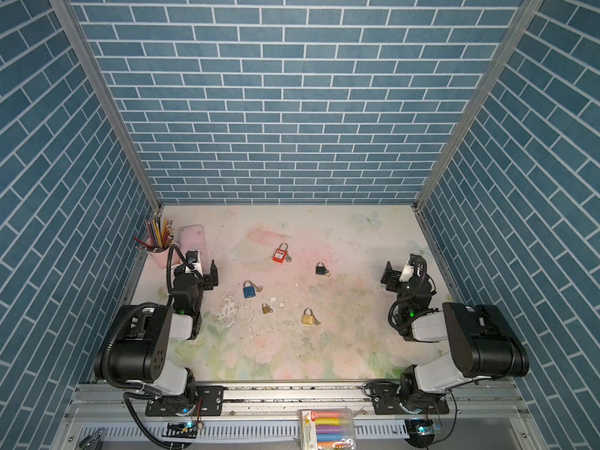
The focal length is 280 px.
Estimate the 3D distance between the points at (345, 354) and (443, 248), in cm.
61.0
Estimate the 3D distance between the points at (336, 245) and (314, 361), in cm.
44.5
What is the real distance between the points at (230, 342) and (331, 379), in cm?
31.6
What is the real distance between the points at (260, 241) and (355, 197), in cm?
48.8
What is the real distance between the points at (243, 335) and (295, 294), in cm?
22.1
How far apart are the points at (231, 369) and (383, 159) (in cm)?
93.4
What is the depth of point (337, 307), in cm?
91.9
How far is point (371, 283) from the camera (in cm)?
97.6
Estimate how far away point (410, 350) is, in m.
0.820
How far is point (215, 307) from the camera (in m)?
0.919
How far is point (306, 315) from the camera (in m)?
0.900
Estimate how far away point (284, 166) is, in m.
1.124
